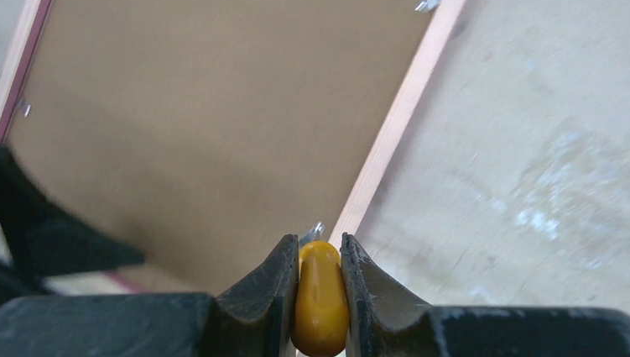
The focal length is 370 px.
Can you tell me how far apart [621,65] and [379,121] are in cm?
16.3

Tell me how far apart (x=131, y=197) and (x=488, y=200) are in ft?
0.922

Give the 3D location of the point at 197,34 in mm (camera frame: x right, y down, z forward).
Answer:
(-92, -113, 289)

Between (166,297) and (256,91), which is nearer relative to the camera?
(166,297)

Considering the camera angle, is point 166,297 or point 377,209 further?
point 377,209

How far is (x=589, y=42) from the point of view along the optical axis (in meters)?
0.237

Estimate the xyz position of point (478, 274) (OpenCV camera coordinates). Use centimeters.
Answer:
(11.8, 6.9, 25.7)

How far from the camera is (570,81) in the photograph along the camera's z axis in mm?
240

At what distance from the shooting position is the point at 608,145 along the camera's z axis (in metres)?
0.236

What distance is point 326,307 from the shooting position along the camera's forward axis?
0.325 ft

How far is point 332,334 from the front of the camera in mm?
96

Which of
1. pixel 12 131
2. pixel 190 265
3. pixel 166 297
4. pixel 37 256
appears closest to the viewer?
pixel 166 297

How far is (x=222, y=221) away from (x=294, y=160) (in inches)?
2.97

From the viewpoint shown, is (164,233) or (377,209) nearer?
(377,209)

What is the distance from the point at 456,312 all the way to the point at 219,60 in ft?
0.941

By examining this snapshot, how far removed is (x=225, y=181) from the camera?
0.941ft

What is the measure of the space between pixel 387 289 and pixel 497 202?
0.656 ft

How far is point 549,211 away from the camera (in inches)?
9.65

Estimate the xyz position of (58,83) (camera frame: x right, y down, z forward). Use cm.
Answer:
(-22.3, -8.2, 32.0)

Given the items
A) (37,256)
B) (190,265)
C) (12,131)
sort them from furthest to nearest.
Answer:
(12,131) > (190,265) > (37,256)

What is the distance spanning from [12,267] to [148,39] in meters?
0.193

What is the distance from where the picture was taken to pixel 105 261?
260 mm

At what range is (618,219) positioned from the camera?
23.6 cm
